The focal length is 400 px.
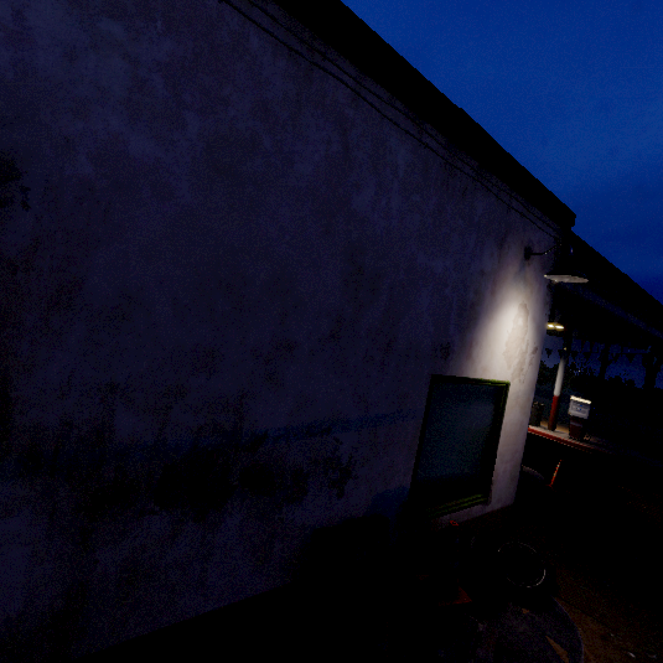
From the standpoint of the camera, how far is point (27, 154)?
69.7 inches

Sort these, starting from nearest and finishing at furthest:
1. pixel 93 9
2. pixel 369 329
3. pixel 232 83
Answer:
pixel 93 9
pixel 232 83
pixel 369 329

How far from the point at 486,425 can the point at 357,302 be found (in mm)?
2927

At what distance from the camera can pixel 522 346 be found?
17.5ft

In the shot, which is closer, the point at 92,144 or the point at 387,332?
the point at 92,144

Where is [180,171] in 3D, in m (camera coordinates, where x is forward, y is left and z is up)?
(2.21, 0.86, 0.91)

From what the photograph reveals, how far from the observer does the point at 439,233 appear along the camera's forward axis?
382 cm

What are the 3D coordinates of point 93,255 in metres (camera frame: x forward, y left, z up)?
(2.01, 1.22, 0.39)

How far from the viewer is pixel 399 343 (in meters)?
3.69

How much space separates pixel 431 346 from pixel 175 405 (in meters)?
2.54

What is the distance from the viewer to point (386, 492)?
12.8 ft

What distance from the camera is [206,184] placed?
90.9 inches

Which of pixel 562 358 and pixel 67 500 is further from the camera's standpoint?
pixel 562 358

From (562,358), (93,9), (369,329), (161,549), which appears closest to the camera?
(93,9)

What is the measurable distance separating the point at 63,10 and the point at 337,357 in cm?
259

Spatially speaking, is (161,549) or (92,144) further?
(161,549)

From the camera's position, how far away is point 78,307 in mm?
2009

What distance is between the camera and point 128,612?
2.45 m

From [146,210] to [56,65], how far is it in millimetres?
731

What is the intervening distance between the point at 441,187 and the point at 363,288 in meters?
1.37

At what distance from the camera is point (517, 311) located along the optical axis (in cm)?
511

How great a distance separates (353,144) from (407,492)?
3.33 meters

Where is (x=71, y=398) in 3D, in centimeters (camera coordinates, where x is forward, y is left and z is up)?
(206, 134, -34)
